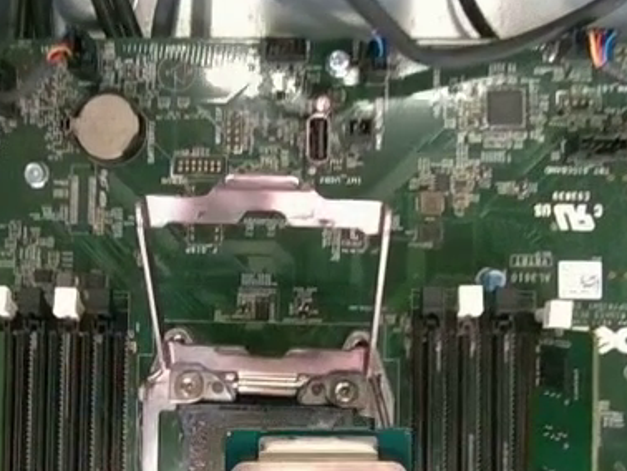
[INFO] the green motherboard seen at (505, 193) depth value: 20.5 centimeters
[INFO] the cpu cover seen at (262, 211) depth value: 20.1 centimeters
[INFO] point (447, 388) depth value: 19.6 centimeters
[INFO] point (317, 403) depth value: 19.3 centimeters
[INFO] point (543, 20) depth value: 22.4 centimeters
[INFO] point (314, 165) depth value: 20.5 centimeters
